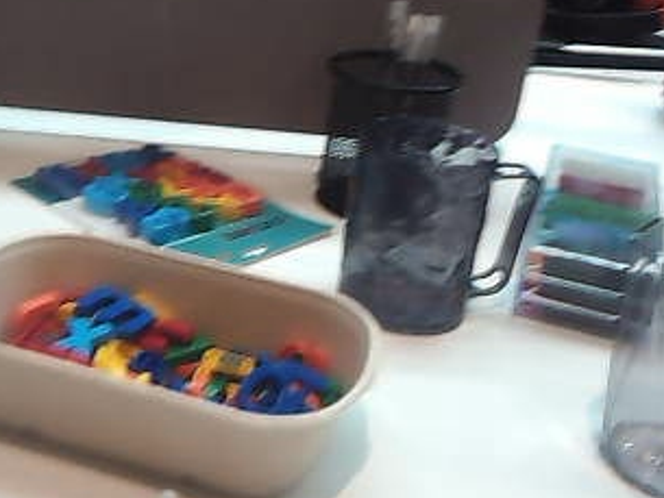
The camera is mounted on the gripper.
distance between the surface at (62, 203) and the dark mug at (421, 229) (millimeters):
245
farther item, the beige oval tray at (5, 403) vs the surface at (127, 216):
surface at (127, 216)
depth of the dark mug at (421, 229) (millimeters):
509
lens-to-surface at (597, 31) distance (millimeters):
1175
the surface at (281, 433) or the surface at (9, 33) farther away:
surface at (9, 33)
viewer distance to the surface at (591, 490) (millimeters):
435
depth reading for the surface at (7, 255) (millimeters):
453
est. distance the beige oval tray at (5, 403) to the surface at (127, 216) (millimeters):
217
